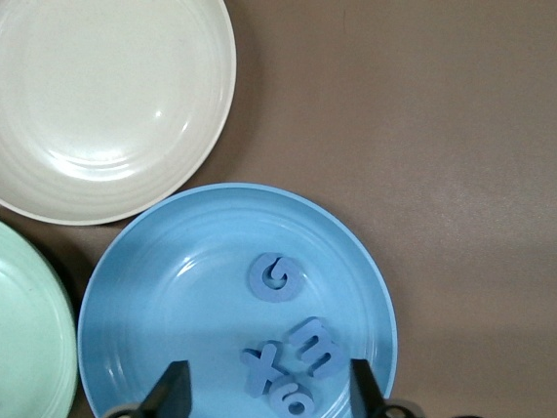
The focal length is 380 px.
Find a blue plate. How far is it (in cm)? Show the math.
Pixel: (170, 297)
Edges: (79, 326), (395, 326)
Span in pixels = 395 - 79 = 316 px
Physical span ≈ 19.6 cm
Distance = focal length × physical span / span in pixels = 380 × 19.6 / 316 = 23.6 cm
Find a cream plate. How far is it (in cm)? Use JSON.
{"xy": [107, 95], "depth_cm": 25.8}
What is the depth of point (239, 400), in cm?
25.5
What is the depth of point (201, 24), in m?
0.250
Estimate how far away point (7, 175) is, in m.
0.247
